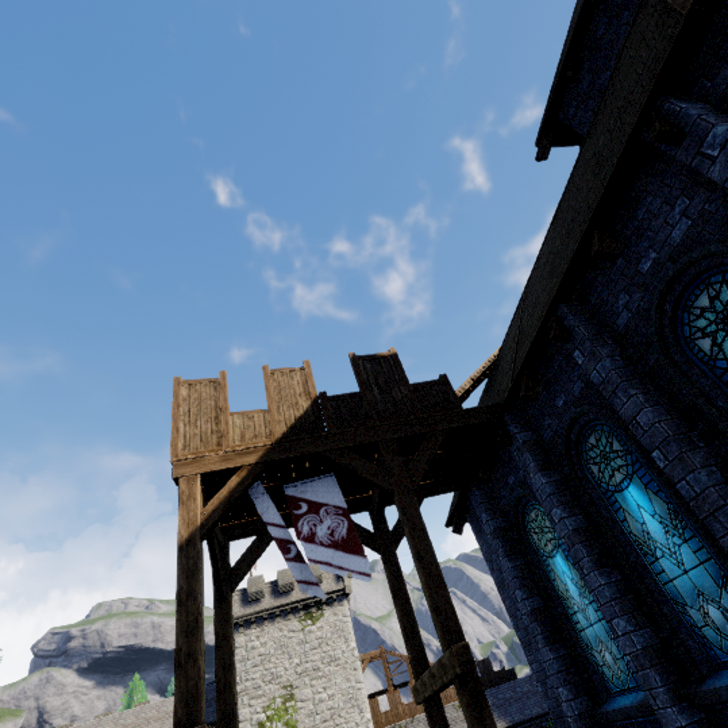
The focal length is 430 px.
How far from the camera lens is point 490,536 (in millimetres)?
10589

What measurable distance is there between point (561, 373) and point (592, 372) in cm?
139

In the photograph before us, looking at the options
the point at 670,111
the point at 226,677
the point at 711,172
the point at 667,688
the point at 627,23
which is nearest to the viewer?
the point at 711,172

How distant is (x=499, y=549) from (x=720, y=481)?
20.6 feet

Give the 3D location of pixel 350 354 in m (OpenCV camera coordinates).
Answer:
(-0.30, -0.19, 10.50)

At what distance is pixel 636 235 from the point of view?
19.7 feet

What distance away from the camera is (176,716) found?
555 cm

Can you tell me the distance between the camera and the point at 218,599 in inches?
359

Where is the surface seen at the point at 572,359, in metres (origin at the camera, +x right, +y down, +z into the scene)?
(3.74, -0.05, 7.58)

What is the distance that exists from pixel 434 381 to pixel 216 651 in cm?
725

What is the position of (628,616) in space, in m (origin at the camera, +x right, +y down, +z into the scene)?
(4.25, 4.06, 6.49)

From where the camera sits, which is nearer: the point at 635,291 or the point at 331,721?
the point at 635,291

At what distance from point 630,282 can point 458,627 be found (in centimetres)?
580

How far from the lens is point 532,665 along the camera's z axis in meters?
10.1

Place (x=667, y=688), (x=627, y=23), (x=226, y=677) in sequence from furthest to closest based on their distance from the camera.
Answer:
(x=627, y=23) → (x=226, y=677) → (x=667, y=688)

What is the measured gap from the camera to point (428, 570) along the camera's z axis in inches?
276

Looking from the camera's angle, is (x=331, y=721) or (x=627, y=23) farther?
(x=331, y=721)

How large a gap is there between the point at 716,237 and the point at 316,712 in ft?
130

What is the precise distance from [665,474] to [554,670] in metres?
5.49

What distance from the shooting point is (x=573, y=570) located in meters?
8.28

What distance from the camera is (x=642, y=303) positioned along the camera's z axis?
6.02 m

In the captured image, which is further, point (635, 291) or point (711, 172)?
point (635, 291)

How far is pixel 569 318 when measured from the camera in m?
6.94
